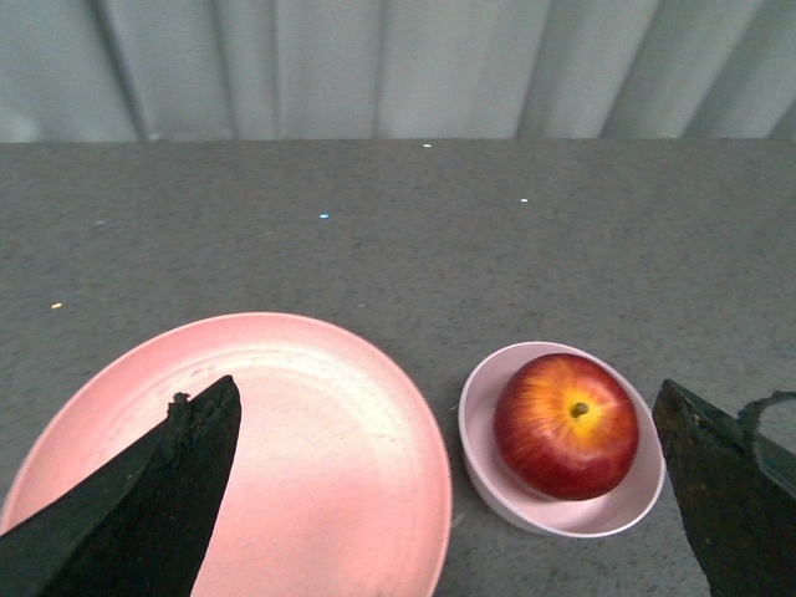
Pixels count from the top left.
(1) To bring the apple within the gripper's grasp, should the gripper travel toward the camera image's right side?
Solution: yes
(2) If someone blew on the apple from the side facing away from the middle of the photo, which way would it drift in the image, left or right?
Solution: left
